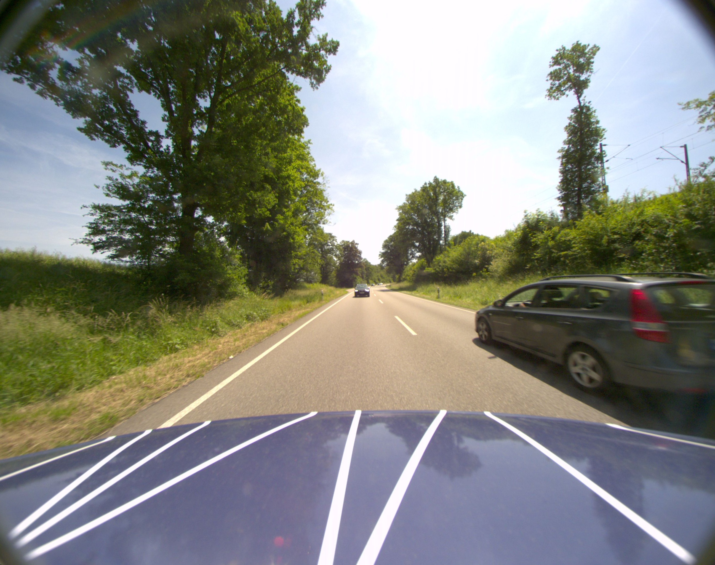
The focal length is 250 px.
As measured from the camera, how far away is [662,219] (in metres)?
11.1

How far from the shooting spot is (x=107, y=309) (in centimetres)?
718

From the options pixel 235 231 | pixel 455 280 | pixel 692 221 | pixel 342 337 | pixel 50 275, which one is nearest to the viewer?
pixel 342 337

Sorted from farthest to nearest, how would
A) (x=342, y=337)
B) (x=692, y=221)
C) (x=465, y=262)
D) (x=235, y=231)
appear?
(x=465, y=262) > (x=235, y=231) > (x=692, y=221) > (x=342, y=337)

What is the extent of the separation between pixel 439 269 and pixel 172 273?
33.6m

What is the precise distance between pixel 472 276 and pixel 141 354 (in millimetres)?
29611

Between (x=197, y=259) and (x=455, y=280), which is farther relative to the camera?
(x=455, y=280)

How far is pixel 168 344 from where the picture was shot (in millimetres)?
6230

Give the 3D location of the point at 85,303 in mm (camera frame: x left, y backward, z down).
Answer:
(8218, -7552, 536)

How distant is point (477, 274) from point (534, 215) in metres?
8.31

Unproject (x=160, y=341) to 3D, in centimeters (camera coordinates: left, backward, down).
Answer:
(484, -613, 137)

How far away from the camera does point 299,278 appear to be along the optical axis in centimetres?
2743

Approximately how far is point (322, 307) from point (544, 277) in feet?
50.0

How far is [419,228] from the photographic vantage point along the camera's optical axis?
62.4m

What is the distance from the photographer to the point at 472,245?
1189 inches

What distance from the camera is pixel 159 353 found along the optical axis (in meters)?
5.93

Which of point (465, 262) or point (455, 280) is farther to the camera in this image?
point (455, 280)

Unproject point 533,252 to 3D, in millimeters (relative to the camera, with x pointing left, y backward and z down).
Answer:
(-13221, -19070, -2509)

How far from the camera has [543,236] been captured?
56.6ft

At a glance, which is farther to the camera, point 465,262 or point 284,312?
point 465,262

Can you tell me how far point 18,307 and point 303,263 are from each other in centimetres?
2001

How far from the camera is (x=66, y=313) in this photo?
695cm

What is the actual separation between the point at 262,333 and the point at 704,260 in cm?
1684
